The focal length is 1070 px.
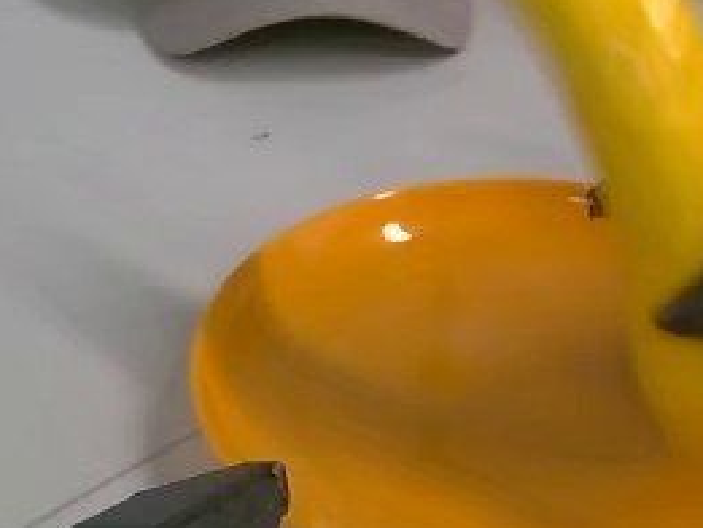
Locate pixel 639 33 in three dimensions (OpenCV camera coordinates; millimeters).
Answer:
(60, -48, 225)

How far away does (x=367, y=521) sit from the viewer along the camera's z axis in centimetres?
25.6

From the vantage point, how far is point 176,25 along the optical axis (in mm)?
532

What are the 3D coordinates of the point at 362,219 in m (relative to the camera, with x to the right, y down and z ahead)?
(0.005, -0.014, 0.367)

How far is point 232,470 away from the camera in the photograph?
3.97 inches

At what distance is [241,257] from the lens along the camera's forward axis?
1.242 ft

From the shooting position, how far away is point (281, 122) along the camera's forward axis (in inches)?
18.43

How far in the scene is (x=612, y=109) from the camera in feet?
0.753

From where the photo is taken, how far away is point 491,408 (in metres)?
0.298

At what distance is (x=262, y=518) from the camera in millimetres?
96

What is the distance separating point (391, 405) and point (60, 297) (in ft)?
0.400

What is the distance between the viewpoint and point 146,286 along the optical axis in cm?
36.6

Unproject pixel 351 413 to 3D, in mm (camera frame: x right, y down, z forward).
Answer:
(0, 41, 297)
